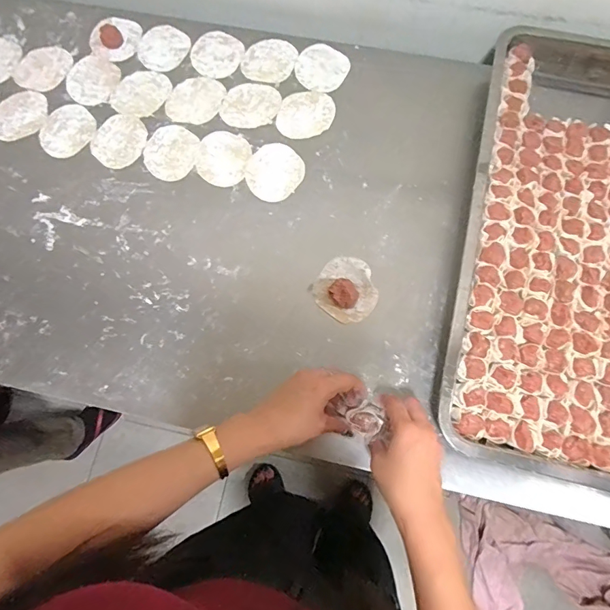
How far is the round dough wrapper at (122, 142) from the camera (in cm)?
62.2
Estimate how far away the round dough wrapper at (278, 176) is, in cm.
59.4
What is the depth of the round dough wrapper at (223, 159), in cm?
60.7
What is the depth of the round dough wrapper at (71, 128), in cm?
62.9
